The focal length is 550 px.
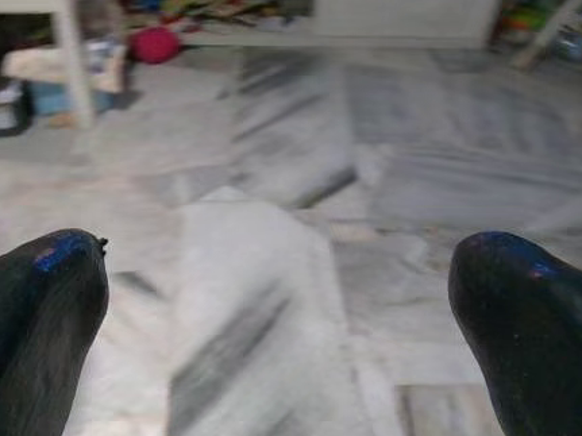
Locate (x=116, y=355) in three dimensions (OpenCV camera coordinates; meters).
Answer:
(-0.308, 0.244, 0.940)

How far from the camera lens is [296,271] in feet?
3.688

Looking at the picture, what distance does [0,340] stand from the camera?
6.1cm

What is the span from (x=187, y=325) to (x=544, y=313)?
0.968m

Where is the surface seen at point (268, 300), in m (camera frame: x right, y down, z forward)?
(-0.047, 0.161, 1.062)

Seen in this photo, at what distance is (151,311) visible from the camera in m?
1.019

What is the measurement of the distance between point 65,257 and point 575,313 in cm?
7.1

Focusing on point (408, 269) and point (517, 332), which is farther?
point (408, 269)

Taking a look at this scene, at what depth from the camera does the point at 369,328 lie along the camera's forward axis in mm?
1031

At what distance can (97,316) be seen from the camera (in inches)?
3.78

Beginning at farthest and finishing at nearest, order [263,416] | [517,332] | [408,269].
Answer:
[408,269] → [263,416] → [517,332]

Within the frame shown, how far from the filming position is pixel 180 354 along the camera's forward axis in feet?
3.130

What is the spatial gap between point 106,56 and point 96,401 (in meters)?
0.899

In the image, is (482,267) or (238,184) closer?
(482,267)

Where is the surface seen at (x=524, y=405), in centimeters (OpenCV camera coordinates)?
(3.4, 2.7, 8.2)

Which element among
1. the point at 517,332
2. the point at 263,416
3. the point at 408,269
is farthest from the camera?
the point at 408,269

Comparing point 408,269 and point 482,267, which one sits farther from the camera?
point 408,269

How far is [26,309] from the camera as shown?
0.066 meters

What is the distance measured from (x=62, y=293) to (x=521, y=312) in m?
0.067

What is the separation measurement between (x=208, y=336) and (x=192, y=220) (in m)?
0.319

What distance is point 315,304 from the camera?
106.4 centimetres

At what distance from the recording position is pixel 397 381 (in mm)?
954

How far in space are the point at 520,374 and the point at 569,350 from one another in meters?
0.012
